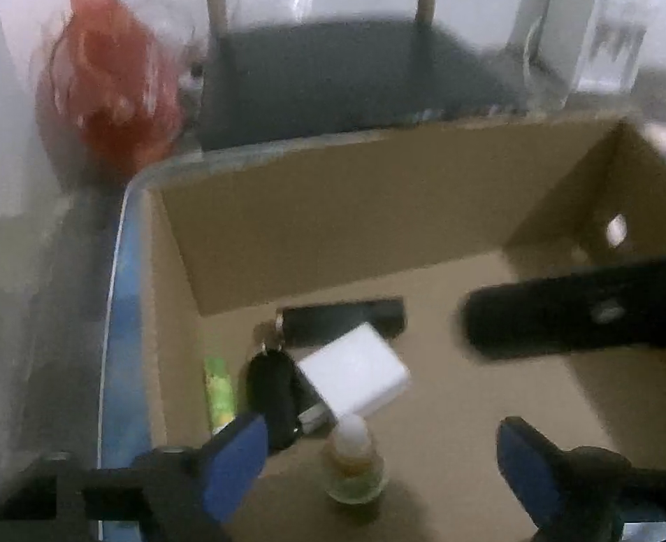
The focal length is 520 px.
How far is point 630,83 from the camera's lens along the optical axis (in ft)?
4.652

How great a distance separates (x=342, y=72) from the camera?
669 millimetres

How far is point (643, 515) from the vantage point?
0.240ft

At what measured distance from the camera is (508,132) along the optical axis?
0.950 feet

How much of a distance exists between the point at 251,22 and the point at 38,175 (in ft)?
2.529

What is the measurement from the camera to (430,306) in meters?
0.338

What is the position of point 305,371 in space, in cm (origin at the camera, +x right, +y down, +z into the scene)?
(-1.5, 5.4, 27.7)

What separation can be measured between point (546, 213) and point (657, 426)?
0.167 meters

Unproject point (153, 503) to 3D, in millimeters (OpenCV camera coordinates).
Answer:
(-32, 39, 79)

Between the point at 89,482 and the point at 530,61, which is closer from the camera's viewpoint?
the point at 89,482

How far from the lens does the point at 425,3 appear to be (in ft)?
2.573

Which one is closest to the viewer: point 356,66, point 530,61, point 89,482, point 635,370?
point 89,482

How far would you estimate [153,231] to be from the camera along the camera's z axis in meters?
0.238

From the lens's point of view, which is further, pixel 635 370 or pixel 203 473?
pixel 635 370

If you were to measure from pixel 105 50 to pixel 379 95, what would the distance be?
2.130 feet

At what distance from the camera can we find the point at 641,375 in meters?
0.294

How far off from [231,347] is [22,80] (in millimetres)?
950

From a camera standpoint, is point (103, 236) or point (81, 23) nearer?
point (81, 23)

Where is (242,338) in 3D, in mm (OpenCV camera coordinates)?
(-57, 42, 324)

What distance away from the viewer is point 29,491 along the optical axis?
3.13 inches

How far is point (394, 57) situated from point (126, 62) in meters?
0.591

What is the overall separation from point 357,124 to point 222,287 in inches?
12.96

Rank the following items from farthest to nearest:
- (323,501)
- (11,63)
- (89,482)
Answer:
(11,63)
(323,501)
(89,482)
